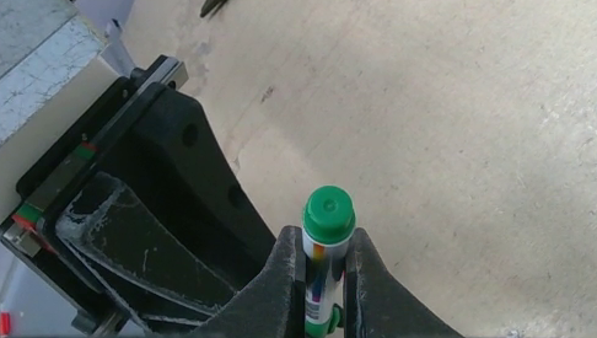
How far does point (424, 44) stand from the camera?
267 mm

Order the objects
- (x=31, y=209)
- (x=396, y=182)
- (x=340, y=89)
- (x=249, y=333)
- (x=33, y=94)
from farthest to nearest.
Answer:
(x=340, y=89) → (x=396, y=182) → (x=31, y=209) → (x=33, y=94) → (x=249, y=333)

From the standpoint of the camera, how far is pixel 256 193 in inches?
14.16

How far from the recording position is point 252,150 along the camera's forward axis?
373 millimetres

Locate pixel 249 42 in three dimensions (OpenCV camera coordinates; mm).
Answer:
(-36, -95, 406)

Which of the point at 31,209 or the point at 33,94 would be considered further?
the point at 31,209

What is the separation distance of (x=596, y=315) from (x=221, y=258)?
0.441 ft

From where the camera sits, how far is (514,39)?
0.227 meters

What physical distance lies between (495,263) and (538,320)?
0.091ft

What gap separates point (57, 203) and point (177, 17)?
40.6cm

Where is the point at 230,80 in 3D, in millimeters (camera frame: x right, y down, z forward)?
(-52, -68, 418)

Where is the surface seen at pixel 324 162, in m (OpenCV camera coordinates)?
(0.016, -0.003, 0.311)

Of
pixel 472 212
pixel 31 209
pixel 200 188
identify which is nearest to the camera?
pixel 31 209

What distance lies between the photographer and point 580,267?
7.32 inches

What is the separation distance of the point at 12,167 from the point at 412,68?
0.188m

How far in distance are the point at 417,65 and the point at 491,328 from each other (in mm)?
133

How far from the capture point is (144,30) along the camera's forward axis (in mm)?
591

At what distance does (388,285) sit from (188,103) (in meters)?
0.097

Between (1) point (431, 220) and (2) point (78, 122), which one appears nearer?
(2) point (78, 122)

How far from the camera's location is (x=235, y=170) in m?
0.385

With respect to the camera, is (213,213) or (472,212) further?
(472,212)

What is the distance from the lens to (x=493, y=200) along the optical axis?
0.219m

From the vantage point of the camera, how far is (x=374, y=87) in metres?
0.290
